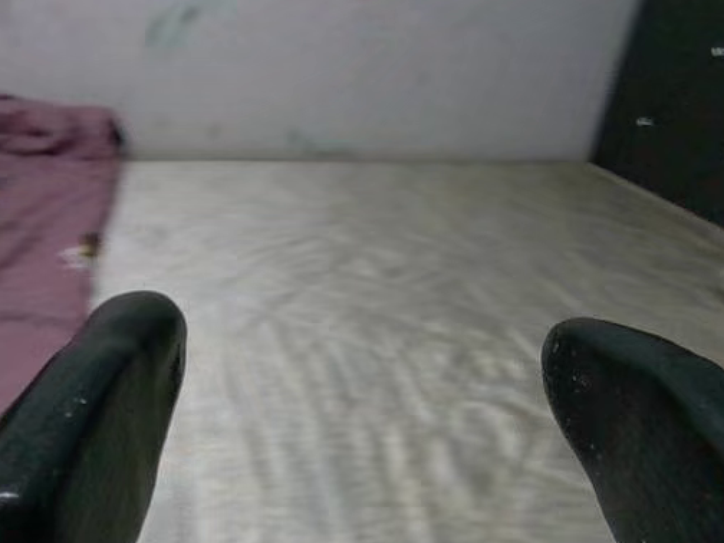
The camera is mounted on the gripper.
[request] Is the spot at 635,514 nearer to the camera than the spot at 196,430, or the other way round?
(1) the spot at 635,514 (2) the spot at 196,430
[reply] 1
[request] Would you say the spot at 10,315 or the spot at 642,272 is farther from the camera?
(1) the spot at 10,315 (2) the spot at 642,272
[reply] 2
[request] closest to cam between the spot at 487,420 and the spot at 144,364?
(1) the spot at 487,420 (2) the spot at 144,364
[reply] 2
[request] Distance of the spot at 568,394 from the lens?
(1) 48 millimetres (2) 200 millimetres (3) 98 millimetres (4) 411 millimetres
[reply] 3
